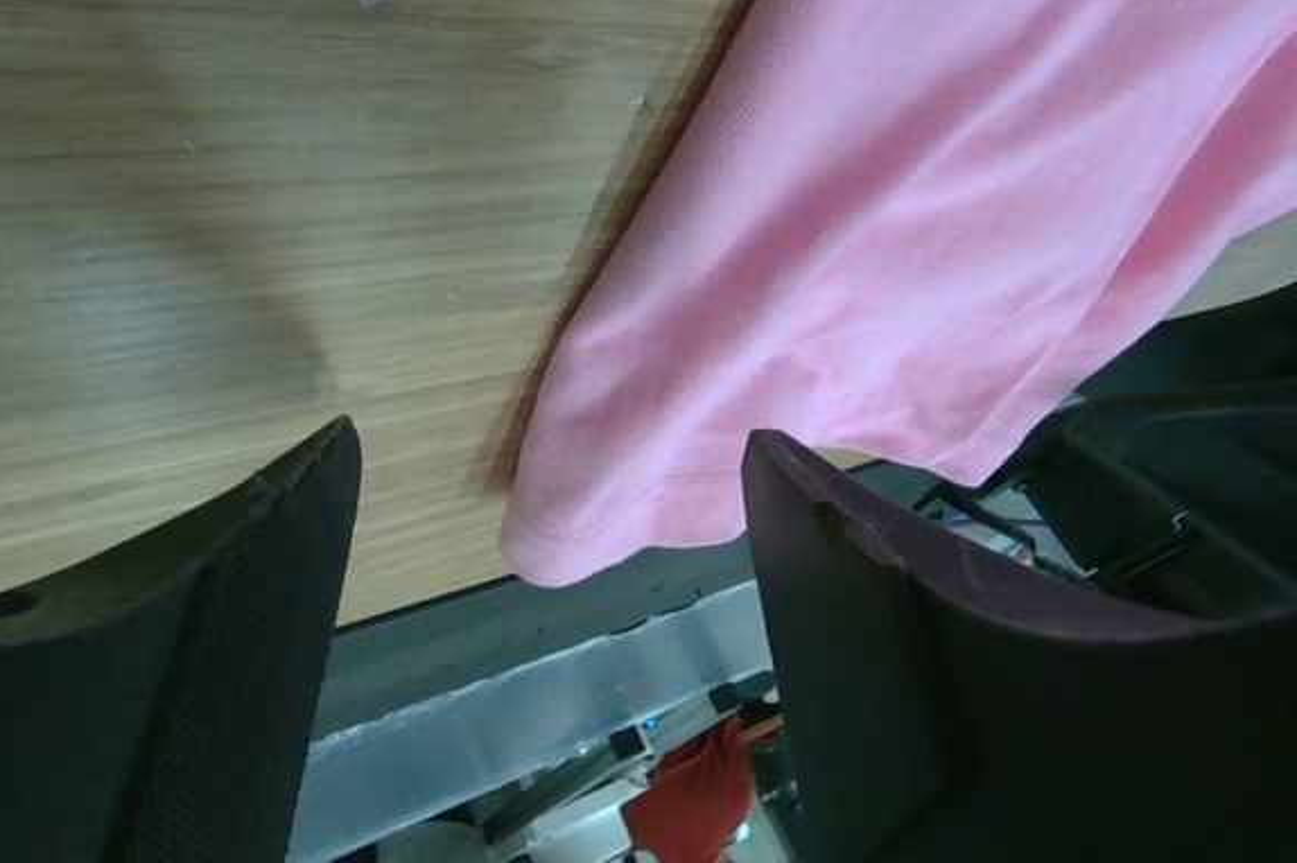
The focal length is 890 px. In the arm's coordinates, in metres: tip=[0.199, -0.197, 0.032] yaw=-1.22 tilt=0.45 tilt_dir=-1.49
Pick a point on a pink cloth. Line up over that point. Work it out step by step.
Pink cloth: at (997, 111)
Spot straight below the gripper: (501, 327)
Error right in the image: about 0.089 m
Error up in the image: about 0.028 m
Image right, in the arm's axes = (cos(yaw), sin(yaw)) = (cos(-1.22), sin(-1.22)) = (0.344, -0.939)
Image up, in the arm's axes = (-sin(yaw), cos(yaw)) = (0.939, 0.344)
Move = error right * image right + error up * image up = 0.089 * (0.344, -0.939) + 0.028 * (0.939, 0.344) = (0.057, -0.074) m
New position = tip + move = (0.199, -0.197) + (0.057, -0.074) = (0.256, -0.271) m
Length of the move = sqrt(0.057^2 + (-0.074)^2) = 0.093 m
Lined up already (within 0.02 m)? 0.093 >= 0.02, so no
